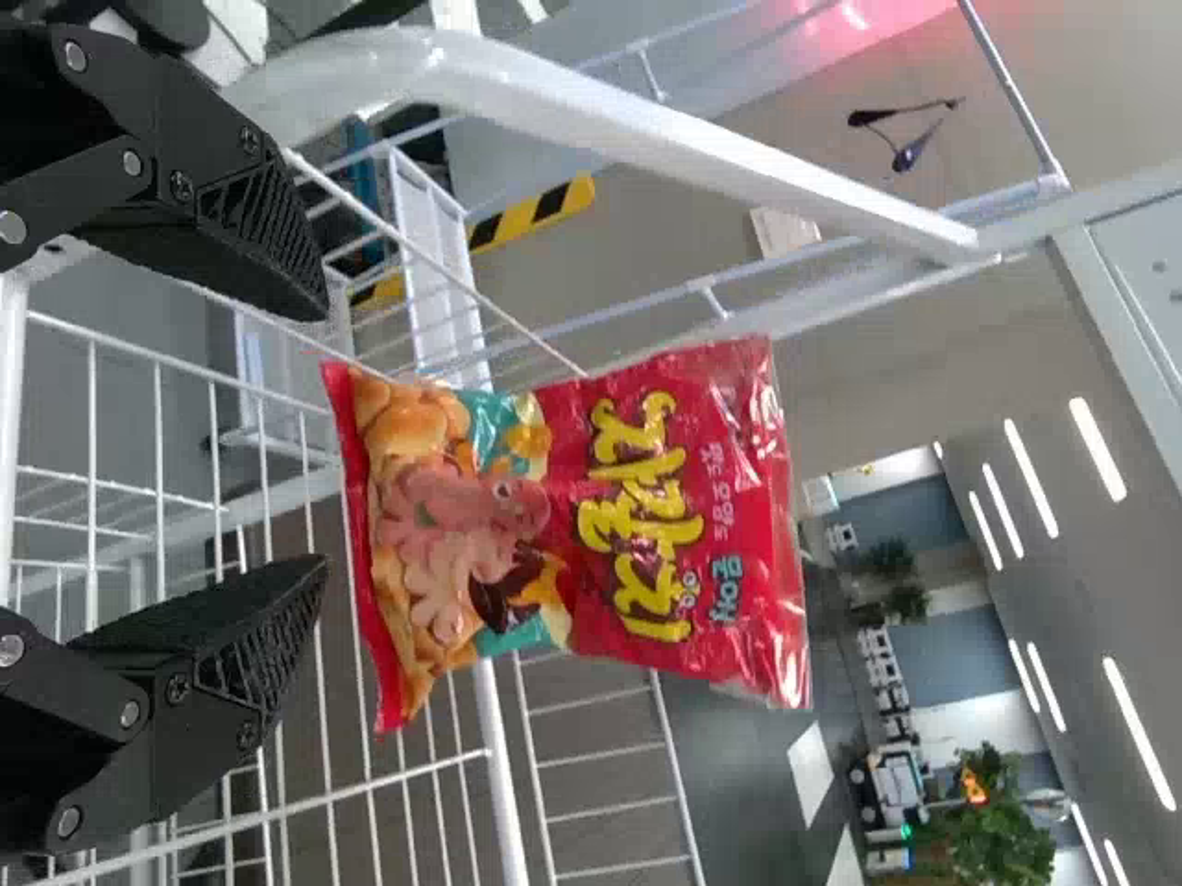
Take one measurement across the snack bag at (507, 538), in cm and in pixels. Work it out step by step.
Physical span ≈ 20.0 cm
Edge pixels: (353, 548), (791, 521)
Span in pixels = √((791 − 353)² + (548 − 521)²) = 439 px
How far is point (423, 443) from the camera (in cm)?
32.5
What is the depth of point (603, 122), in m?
0.216
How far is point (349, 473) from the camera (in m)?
0.340
